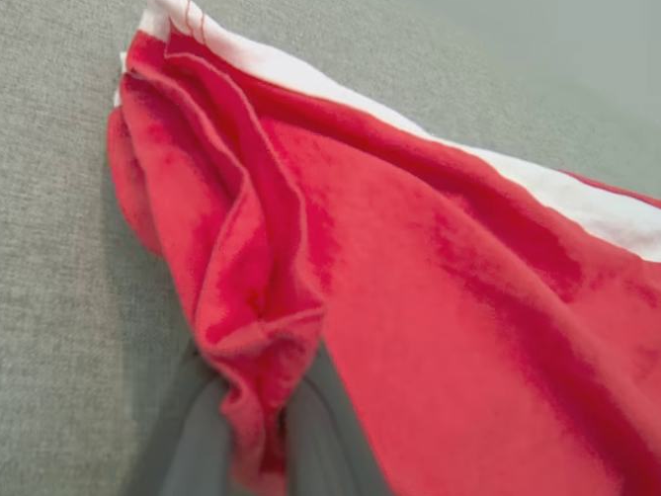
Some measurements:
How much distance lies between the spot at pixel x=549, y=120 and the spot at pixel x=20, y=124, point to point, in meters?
0.326
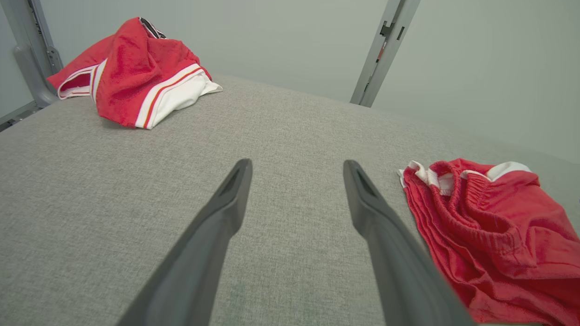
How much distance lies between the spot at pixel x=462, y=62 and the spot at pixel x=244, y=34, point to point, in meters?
0.646
